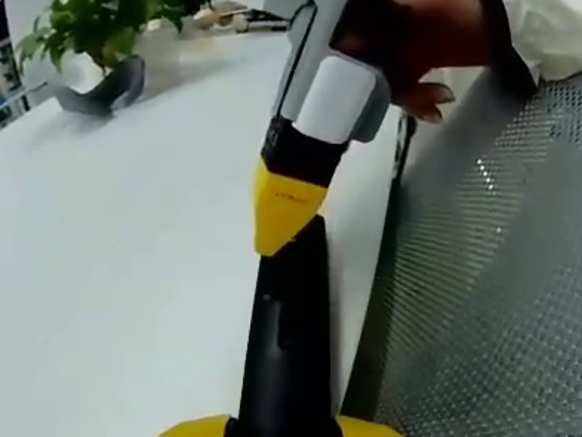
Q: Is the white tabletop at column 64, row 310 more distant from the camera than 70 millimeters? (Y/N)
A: Y
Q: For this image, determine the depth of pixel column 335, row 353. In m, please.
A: Close to 0.138 meters.
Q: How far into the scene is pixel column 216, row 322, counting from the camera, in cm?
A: Roughly 15.3 centimeters.
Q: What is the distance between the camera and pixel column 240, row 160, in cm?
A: It's roughly 28.3 centimeters from the lens.
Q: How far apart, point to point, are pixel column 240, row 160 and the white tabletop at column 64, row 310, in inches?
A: It's about 7.6 inches.
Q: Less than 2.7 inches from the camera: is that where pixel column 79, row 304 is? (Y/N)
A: N
